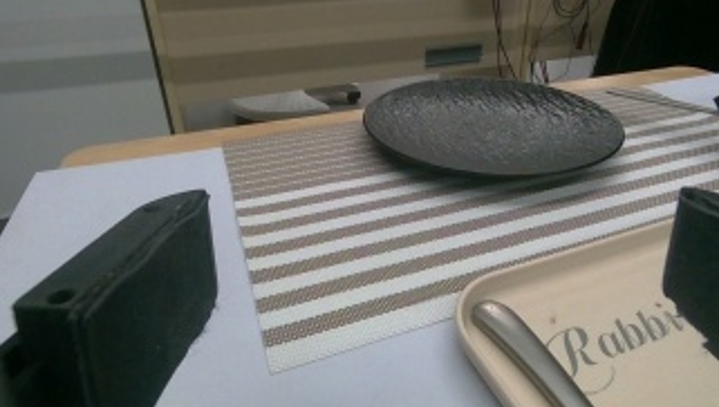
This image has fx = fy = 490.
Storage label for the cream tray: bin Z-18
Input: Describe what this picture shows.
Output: A robot gripper's dark fingers reach over a table holding a dark textured plate on a striped mat, with a cream tray and a metal handle in front.
Input: How far is the spot at column 713, row 367 away from the spot at column 207, row 77 (centimetres)? A rough figure will do. Answer in JSON.
Output: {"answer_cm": 138}
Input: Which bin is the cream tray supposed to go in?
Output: The cream tray should go in bin Z-18.
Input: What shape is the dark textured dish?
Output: It is round.
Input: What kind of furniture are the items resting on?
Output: A table
Input: Camera distance of the spot at column 641, row 48 (centimetres)? A rough figure will do. Answer in JSON.
Output: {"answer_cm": 135}
